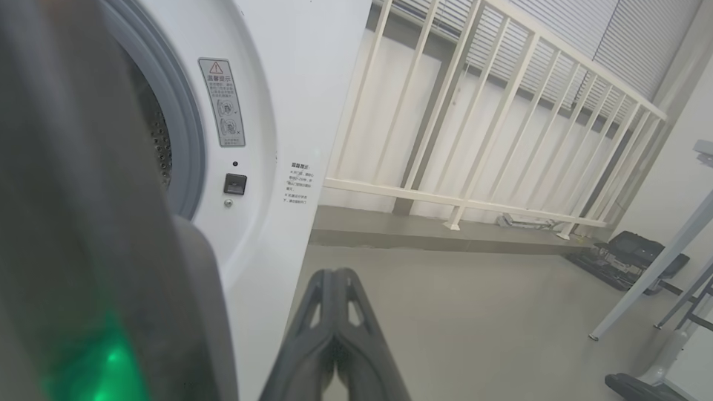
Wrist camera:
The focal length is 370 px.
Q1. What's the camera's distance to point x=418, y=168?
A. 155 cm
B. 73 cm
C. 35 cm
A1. A

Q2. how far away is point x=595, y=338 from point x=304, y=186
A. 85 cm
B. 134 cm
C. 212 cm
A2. B

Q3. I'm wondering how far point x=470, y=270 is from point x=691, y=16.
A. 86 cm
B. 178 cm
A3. B

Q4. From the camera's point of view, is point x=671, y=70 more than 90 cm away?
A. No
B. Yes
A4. B

